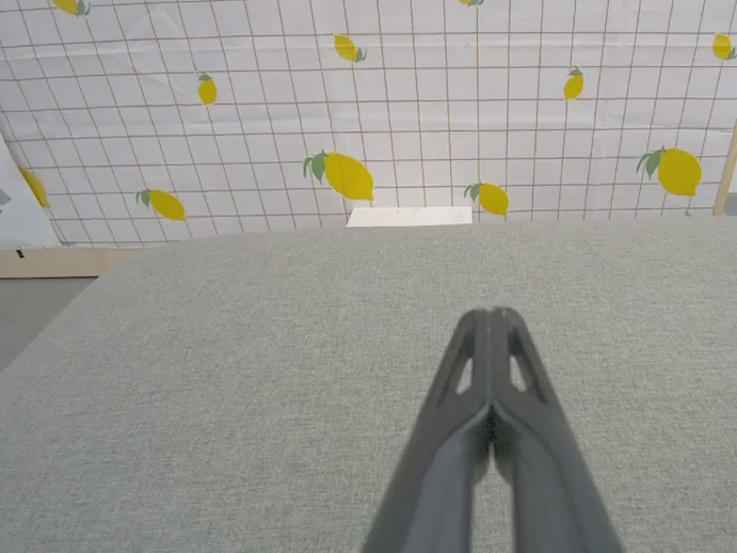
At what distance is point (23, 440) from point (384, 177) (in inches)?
26.86

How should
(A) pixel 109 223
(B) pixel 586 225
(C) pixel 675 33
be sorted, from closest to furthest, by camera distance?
(B) pixel 586 225 < (C) pixel 675 33 < (A) pixel 109 223

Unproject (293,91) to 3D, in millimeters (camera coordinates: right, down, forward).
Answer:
(-111, -283, 846)

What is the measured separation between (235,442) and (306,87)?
0.681 m

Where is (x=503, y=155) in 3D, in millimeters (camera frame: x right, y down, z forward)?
(218, -199, 843)

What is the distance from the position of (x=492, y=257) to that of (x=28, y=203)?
94.1 cm

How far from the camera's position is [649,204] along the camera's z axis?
837 millimetres

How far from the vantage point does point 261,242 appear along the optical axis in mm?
452

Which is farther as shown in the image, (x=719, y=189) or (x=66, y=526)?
(x=719, y=189)

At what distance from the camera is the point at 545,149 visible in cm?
82.7

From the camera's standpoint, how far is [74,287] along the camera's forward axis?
3.584ft

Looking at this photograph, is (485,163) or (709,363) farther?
(485,163)

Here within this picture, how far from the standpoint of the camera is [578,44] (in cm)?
73.6

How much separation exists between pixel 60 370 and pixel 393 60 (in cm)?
62.6

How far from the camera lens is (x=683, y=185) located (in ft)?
2.678

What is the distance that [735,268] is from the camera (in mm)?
324

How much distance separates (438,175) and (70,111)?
0.585 m

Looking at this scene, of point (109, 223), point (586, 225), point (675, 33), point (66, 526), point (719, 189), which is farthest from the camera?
point (109, 223)

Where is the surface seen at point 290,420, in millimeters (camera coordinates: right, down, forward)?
(-38, 71, 272)

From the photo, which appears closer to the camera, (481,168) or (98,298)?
(98,298)

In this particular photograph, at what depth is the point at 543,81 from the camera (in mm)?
773

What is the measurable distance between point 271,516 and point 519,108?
731 mm

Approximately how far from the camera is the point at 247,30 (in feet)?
2.650
